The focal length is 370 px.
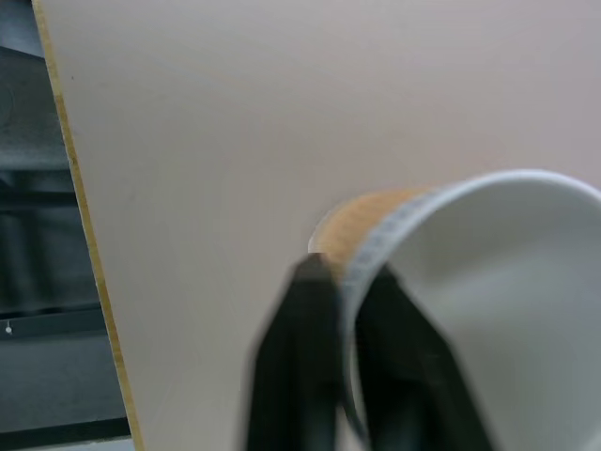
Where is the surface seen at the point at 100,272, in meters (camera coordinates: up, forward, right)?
(-0.021, 0.163, -0.087)

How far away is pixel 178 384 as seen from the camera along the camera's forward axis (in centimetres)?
17.3

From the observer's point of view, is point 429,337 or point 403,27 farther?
point 403,27

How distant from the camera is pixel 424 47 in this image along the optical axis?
0.159m

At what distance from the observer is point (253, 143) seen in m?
0.161

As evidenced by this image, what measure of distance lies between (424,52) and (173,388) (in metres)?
0.191

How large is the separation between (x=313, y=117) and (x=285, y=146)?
0.057 feet

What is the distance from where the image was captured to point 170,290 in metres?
0.167

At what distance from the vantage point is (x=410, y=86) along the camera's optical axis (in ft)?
0.529

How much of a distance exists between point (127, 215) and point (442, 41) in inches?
6.19

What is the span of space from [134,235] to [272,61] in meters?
0.097

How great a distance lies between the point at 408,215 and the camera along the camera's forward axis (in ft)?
0.240

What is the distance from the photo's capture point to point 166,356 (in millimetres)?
171

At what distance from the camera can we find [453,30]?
0.158 meters

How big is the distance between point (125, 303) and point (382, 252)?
137 millimetres

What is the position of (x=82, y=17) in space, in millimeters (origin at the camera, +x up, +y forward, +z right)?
(85, 149, -87)

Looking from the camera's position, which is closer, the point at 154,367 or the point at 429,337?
the point at 429,337

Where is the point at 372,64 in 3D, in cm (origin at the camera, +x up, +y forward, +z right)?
(7.0, 15.9, 3.3)

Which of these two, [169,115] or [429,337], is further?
[169,115]

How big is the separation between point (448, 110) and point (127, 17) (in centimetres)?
14.2

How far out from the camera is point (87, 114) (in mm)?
155
